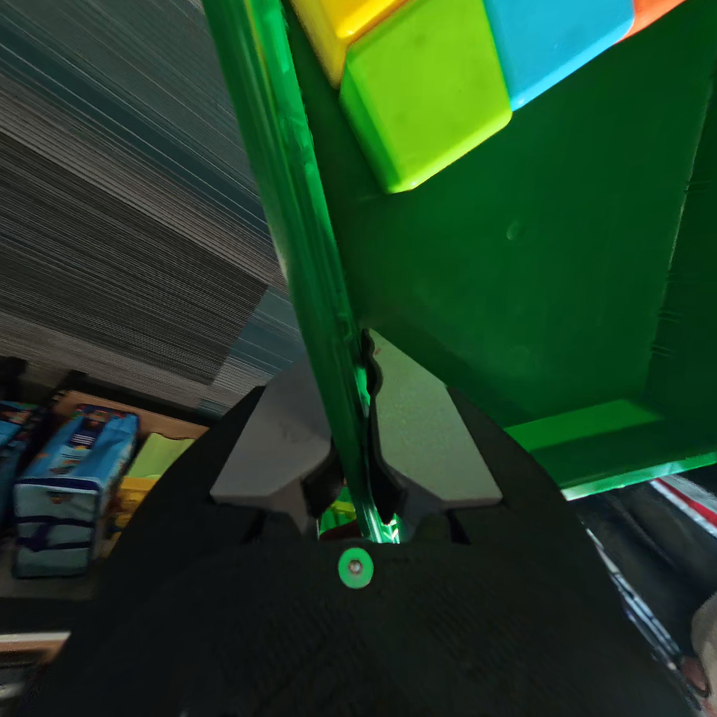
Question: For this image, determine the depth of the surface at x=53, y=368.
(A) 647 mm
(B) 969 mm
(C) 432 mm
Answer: B

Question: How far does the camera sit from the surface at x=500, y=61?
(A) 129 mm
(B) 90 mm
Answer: B

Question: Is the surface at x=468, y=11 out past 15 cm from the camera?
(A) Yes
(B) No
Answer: B

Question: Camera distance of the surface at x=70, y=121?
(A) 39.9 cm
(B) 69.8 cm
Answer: B

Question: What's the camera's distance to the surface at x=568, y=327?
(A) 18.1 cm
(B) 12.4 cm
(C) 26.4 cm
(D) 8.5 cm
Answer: A

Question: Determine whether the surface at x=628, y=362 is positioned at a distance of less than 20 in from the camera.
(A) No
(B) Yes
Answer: B

